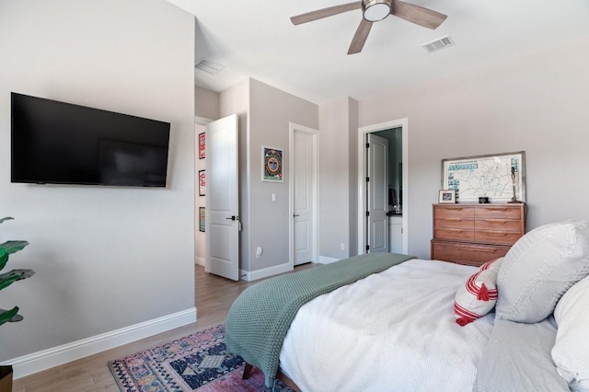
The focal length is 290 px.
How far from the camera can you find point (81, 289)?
200cm

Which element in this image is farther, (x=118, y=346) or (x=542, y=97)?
(x=542, y=97)

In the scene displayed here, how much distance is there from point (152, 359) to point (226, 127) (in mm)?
2819

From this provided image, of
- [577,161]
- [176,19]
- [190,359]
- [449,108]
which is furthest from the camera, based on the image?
[449,108]

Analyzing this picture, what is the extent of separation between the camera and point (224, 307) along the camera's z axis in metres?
2.91

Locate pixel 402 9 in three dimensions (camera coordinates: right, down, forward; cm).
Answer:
(80, -138, 211)

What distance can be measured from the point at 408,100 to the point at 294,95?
5.59 ft

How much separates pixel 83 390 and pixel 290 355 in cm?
130

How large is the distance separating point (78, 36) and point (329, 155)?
3.49 metres

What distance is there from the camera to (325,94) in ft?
14.6

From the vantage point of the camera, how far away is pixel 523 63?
3.25 m

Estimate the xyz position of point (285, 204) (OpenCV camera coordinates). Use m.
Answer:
(-0.13, 0.13, 4.33)

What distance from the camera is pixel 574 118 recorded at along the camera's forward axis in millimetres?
2955

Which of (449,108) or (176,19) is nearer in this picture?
(176,19)

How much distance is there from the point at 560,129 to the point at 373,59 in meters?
2.13

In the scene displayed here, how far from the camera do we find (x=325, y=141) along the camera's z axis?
15.8ft

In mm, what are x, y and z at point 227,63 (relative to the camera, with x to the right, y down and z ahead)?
(-807, -1609, 3453)

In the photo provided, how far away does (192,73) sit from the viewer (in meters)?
2.59

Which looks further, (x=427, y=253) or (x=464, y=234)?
(x=427, y=253)

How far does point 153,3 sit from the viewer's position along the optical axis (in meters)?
2.35

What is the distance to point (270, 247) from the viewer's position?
410 centimetres

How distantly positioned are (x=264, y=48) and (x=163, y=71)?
1.21 metres

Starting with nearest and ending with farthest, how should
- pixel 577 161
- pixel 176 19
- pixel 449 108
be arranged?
pixel 176 19
pixel 577 161
pixel 449 108
